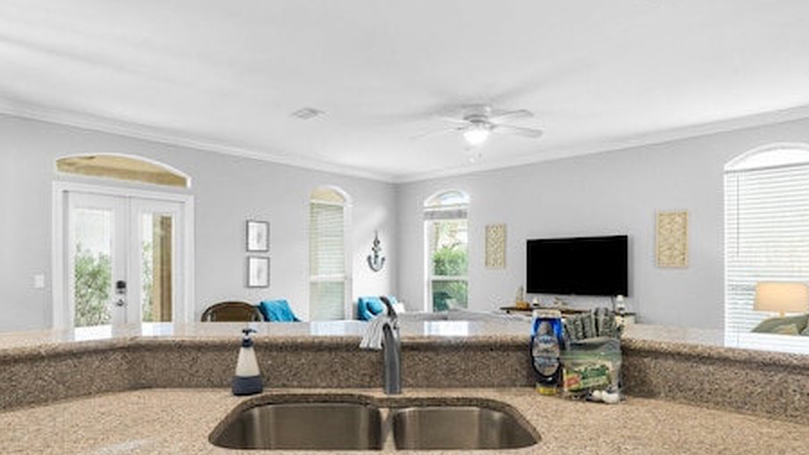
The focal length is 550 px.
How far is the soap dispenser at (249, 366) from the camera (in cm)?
162.5
